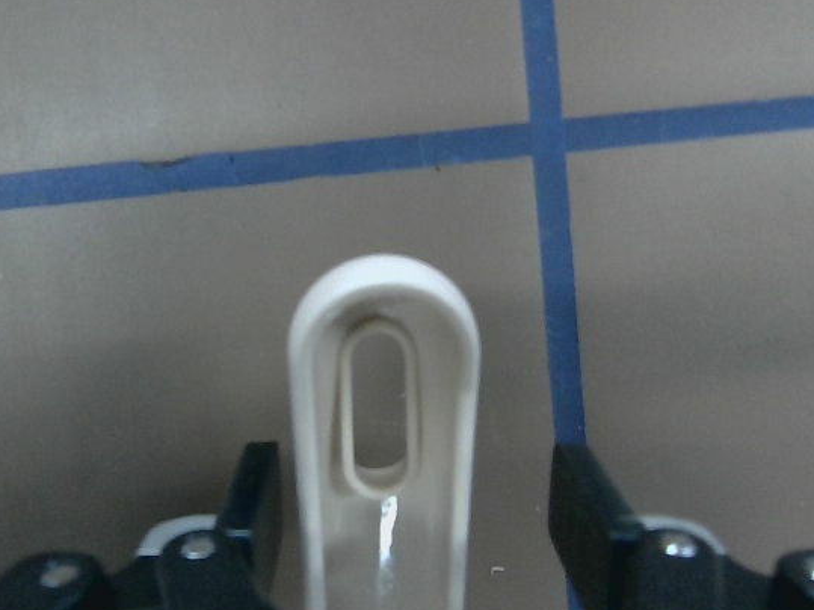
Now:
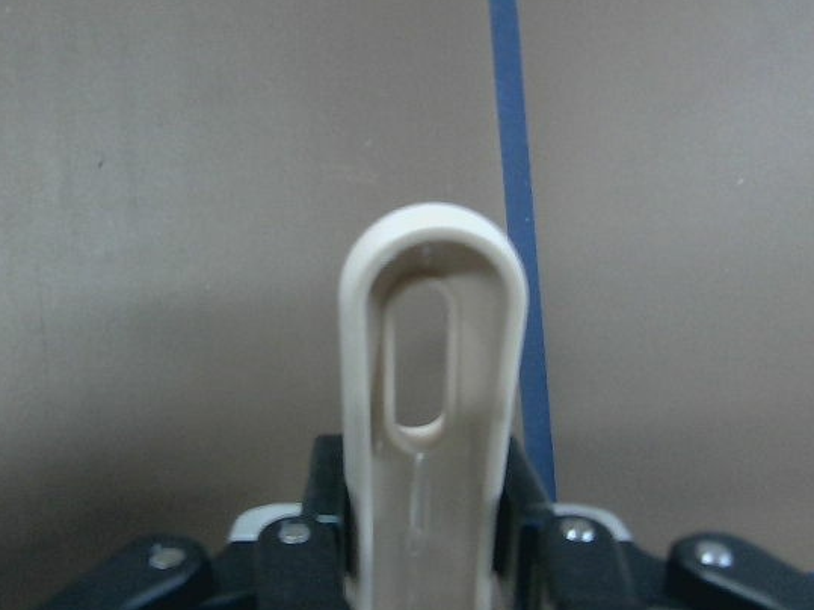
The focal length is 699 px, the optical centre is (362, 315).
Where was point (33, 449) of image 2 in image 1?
out of view
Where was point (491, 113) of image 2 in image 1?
[538, 340]
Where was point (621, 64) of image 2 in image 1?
[696, 270]
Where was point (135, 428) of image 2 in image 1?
out of view
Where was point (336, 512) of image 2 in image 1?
on the gripper
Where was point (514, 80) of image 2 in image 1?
[566, 299]
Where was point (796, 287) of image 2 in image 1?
out of view
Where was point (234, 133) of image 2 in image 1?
[240, 382]
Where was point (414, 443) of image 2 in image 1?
moved
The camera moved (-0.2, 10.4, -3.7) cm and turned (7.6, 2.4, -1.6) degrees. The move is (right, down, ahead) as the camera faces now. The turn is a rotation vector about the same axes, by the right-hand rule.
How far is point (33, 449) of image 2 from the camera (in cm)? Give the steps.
In image 1: out of view, so can't triangulate
Depth by eye ~ 22.0 cm
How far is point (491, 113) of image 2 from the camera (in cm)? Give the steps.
In image 1: (538, 340)
Lens distortion: small
Without the rotation = (538, 340) rotated by (-7.6, -2.4, 1.6) degrees = (507, 438)
Shift in y = 438 - 113 = 325 px
Pixels from centre = 438 - 315 = 123 px
Depth = (focal length * move down - pixels from centre * move ahead) / shift = (699 * 10.4 - 123 * (-3.7)) / 325 = (7269.6 - (-455.1)) / 325 = 7724.7 / 325 = 23.8 cm
